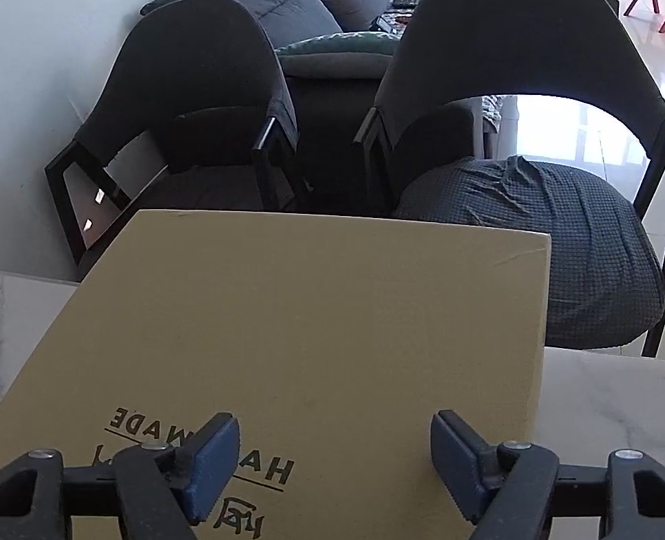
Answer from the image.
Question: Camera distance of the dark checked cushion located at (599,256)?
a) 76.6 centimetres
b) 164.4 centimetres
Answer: a) 76.6 centimetres

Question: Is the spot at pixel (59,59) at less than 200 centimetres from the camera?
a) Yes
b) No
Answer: a) Yes

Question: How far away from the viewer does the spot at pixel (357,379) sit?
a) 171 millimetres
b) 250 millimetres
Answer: a) 171 millimetres

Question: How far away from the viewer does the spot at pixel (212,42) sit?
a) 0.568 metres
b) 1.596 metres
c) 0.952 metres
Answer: c) 0.952 metres

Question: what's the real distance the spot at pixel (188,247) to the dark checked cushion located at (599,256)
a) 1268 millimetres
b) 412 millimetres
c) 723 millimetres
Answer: c) 723 millimetres

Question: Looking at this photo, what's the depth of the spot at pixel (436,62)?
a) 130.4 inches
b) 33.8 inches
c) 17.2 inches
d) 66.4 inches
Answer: b) 33.8 inches

